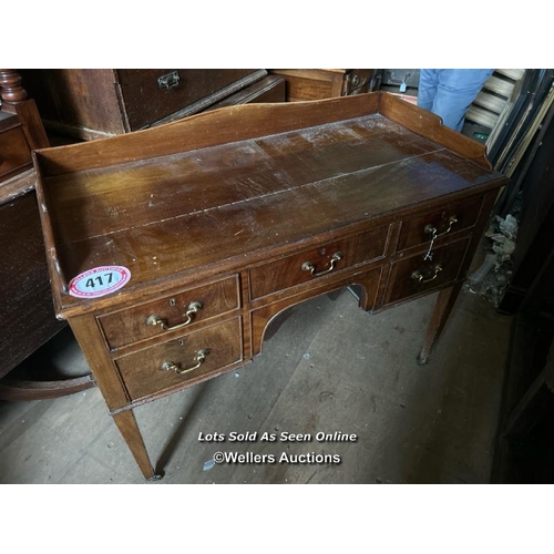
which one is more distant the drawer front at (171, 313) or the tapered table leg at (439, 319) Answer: The tapered table leg.
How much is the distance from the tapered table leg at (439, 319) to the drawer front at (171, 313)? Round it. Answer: 3 ft.
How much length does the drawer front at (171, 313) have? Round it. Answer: 1 ft.
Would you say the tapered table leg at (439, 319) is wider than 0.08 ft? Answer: Yes.
